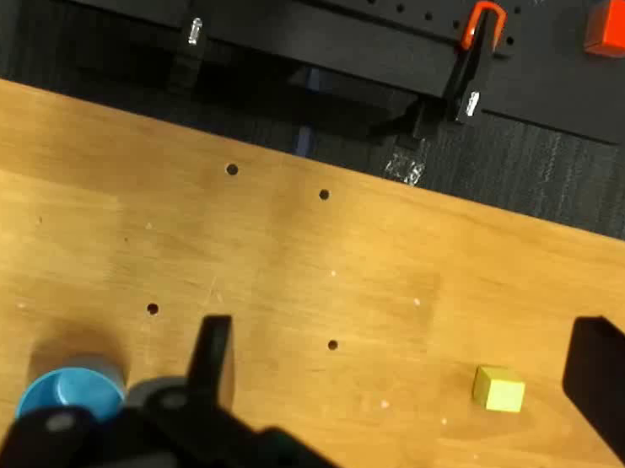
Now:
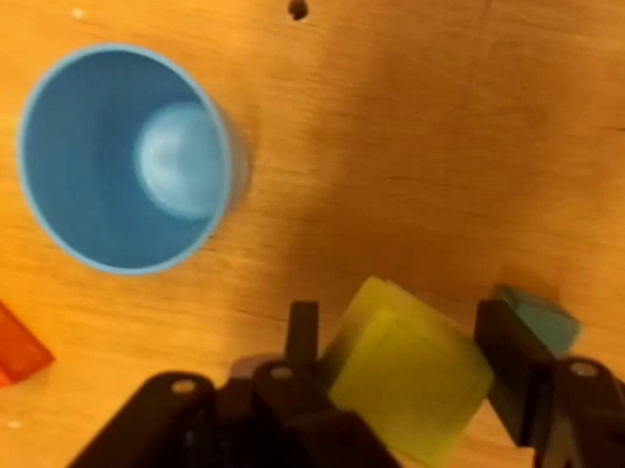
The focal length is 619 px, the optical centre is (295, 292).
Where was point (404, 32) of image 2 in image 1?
hidden
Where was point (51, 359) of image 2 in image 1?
out of view
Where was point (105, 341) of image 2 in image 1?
out of view
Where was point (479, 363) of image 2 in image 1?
moved
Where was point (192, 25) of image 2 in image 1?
[91, 314]
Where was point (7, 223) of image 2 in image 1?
out of view
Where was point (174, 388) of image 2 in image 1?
on the gripper
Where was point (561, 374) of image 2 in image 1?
on the gripper
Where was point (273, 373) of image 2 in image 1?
on the gripper
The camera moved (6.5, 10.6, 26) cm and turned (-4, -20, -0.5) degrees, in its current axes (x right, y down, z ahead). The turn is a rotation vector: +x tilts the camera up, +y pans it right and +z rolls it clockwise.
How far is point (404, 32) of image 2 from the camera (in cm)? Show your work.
Match in image 1: hidden, so can't triangulate
Depth ≈ 27.6 cm
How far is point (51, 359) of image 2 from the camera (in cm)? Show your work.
Match in image 1: out of view, so can't triangulate
Depth ≈ 33.2 cm
